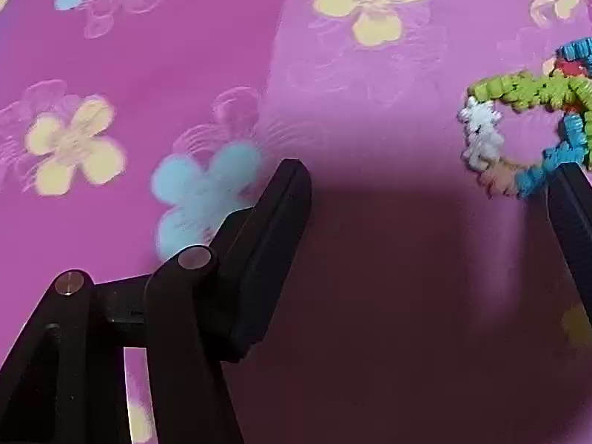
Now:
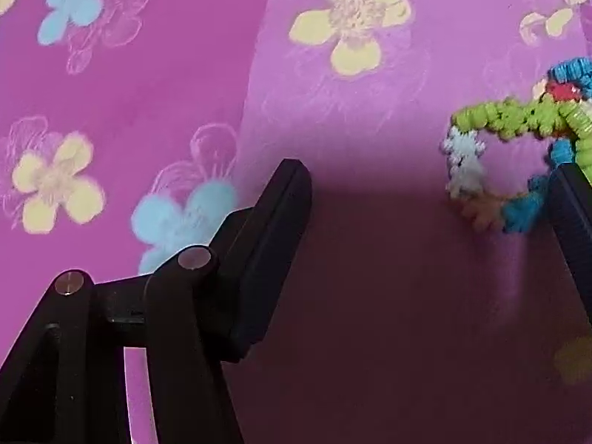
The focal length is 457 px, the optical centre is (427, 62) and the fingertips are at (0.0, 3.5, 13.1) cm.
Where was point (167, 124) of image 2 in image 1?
[190, 90]
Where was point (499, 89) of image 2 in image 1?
[513, 64]
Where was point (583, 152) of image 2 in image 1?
out of view
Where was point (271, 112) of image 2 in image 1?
[294, 80]
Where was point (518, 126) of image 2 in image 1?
[531, 98]
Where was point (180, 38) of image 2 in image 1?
[204, 7]
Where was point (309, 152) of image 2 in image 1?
[330, 120]
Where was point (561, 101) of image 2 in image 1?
[570, 76]
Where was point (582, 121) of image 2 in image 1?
[591, 94]
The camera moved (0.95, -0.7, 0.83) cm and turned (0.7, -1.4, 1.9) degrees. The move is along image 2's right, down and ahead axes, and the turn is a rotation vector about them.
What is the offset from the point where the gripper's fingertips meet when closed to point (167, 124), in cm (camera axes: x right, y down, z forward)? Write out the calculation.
Match in image 1: (190, 90)
Lens distortion: too large to triangulate
Estimated depth ~ 12.9 cm
Right of the camera ~ -8.3 cm
Down from the camera ~ 2.0 cm
From the fingertips = (right, down, depth) - fingertips = (-8.3, 2.0, 12.9) - (0.0, 3.5, 13.1) = (-8.3, -1.5, -0.2) cm
Between the fingers? no
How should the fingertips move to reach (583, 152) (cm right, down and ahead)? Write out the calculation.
Match in image 1: out of view, so can't triangulate
Estimated depth ~ 12.7 cm
Right of the camera ~ 4.6 cm
Down from the camera ~ 2.7 cm
From the fingertips = (right, down, depth) - fingertips = (4.6, 2.7, 12.7) - (0.0, 3.5, 13.1) = (4.6, -0.8, -0.4) cm
Between the fingers? maybe
